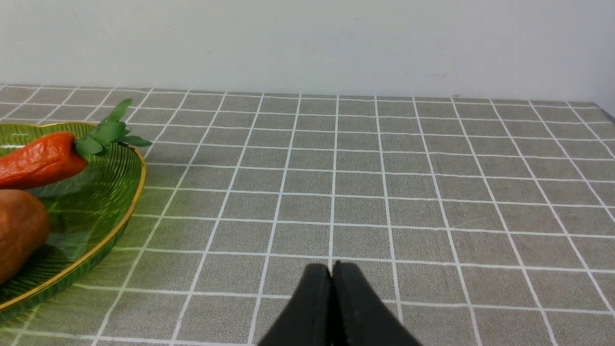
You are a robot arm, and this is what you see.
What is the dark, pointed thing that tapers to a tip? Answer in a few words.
The gripper
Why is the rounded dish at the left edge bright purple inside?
The inside of the dish at the left edge is green, not purple.
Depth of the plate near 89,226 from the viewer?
About 14.0 inches
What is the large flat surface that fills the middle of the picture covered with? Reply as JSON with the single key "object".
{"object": "tiles"}
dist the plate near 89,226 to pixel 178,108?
About 8.7 inches
